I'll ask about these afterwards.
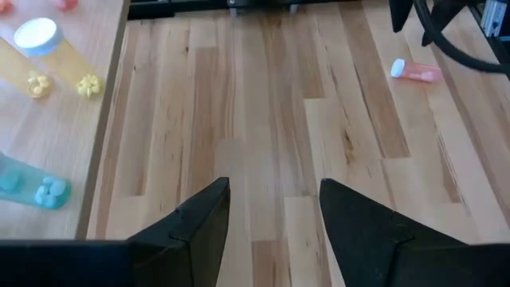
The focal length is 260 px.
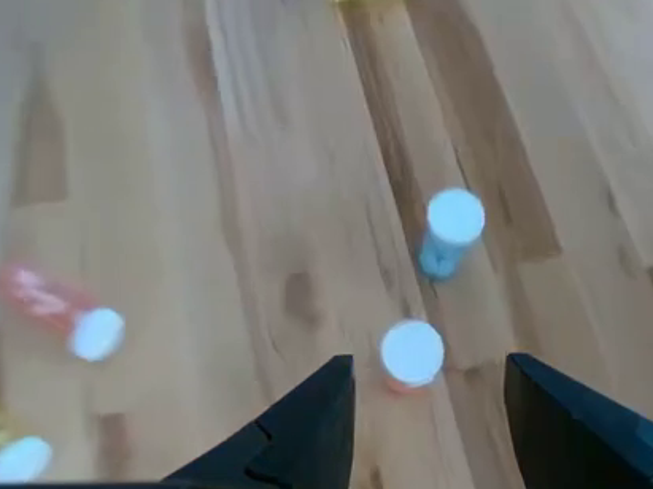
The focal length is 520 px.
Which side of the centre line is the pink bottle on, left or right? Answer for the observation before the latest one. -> right
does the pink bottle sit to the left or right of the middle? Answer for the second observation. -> left
